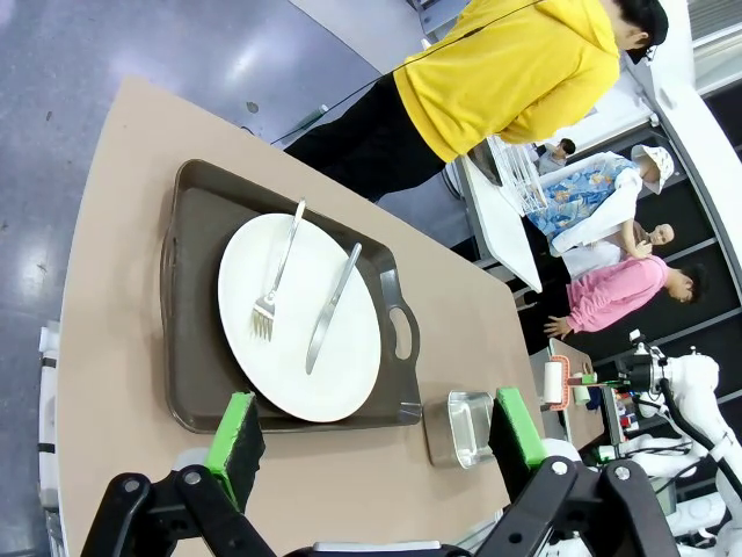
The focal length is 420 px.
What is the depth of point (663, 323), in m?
3.990
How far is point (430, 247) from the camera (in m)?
0.884
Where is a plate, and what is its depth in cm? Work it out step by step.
Pixel: (296, 337)
Opposite edges: (274, 213), (323, 422)
Size in the image = √((323 − 274)² + (422 − 213)²) = 215 px
Actual size ≈ 25.1 cm
Distance from the camera = focal length × actual size ÷ size in the image = 420 × 25.1 ÷ 215 = 49.0 cm
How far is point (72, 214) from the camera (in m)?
1.039
